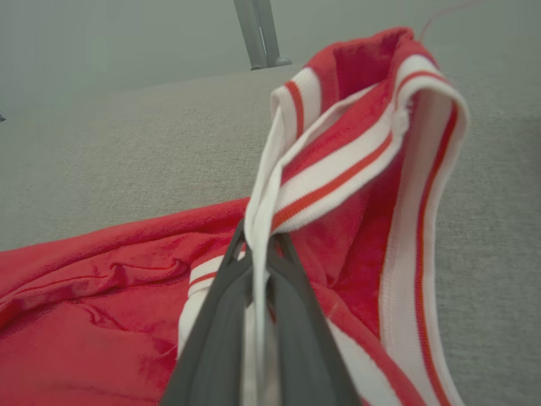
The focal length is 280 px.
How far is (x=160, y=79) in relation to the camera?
2.351 ft

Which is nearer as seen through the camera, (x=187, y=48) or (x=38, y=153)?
(x=38, y=153)

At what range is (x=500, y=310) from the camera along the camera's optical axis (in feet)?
0.419

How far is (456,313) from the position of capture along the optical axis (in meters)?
0.130

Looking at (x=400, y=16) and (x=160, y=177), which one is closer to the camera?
(x=160, y=177)

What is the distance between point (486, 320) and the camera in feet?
0.416

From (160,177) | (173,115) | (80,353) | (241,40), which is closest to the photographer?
(80,353)

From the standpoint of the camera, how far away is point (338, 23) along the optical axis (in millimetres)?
576

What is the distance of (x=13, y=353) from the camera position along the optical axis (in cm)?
15.5

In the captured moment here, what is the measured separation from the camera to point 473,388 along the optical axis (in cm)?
11.4

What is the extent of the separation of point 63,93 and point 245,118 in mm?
851

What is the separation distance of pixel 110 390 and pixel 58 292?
7.2cm

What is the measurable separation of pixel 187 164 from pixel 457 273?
19.8 centimetres

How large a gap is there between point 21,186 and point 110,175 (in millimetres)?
126

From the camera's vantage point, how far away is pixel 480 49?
0.892 ft

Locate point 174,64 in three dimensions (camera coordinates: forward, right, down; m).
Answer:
(0.682, -0.240, -0.349)

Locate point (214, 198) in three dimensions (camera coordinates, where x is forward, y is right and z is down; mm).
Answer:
(201, -40, -3)

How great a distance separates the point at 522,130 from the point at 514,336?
13.9 centimetres

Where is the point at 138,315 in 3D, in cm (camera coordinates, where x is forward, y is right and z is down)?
(15.5, -7.6, 6.5)

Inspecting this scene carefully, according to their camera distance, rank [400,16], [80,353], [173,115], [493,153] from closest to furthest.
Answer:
[80,353] → [493,153] → [173,115] → [400,16]

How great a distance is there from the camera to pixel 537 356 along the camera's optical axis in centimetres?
11.6

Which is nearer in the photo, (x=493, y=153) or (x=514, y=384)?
(x=514, y=384)

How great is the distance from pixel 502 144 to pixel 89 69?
901mm
